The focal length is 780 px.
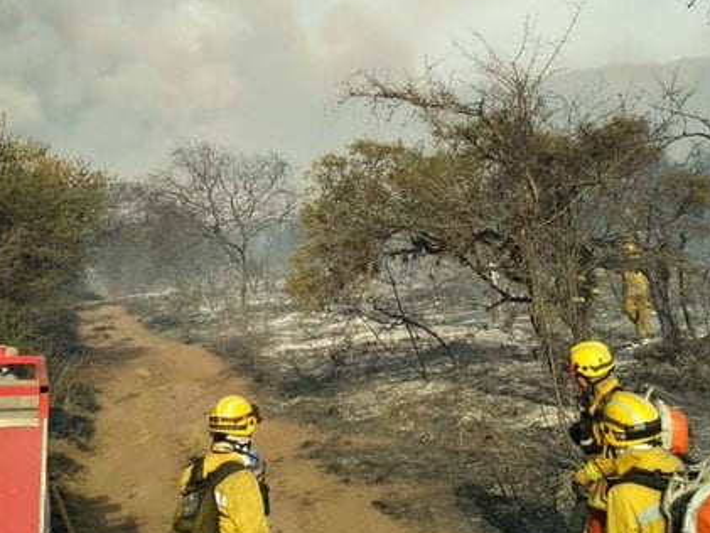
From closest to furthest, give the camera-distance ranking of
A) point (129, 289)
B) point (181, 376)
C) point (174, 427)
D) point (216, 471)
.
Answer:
point (216, 471) → point (174, 427) → point (181, 376) → point (129, 289)

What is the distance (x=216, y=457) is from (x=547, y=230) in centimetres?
551

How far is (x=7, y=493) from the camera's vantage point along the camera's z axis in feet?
14.9

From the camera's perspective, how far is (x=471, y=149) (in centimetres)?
1068

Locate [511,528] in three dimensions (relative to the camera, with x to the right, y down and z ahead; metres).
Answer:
(1.65, 2.76, 8.19)

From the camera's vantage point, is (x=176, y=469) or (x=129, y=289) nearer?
(x=176, y=469)

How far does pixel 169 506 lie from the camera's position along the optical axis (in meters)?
10.2

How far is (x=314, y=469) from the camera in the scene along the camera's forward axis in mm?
11309

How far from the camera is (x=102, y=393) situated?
18498 mm

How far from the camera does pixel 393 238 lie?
13.0m

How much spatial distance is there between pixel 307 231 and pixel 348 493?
5732 millimetres

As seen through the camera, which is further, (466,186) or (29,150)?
(29,150)

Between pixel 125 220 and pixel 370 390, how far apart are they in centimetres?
2926

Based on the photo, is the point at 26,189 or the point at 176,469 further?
the point at 26,189

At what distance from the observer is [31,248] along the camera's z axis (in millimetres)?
16556

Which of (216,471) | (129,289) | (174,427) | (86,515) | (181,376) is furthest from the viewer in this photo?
(129,289)

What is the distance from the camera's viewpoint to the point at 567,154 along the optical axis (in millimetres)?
10937

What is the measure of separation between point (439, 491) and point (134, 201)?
35854 millimetres

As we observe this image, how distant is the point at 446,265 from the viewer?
46.9 feet

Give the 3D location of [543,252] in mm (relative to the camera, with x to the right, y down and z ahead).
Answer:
(2162, -163, 8982)

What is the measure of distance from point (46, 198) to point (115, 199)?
2363cm

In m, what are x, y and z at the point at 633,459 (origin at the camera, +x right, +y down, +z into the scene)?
(1.28, 0.89, 3.59)

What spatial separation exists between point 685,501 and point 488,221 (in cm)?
710
